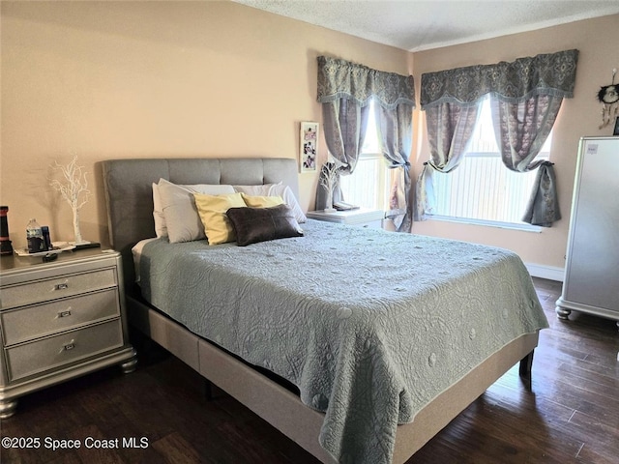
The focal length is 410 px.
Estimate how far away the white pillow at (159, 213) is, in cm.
278.9
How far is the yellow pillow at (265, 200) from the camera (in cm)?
298.6
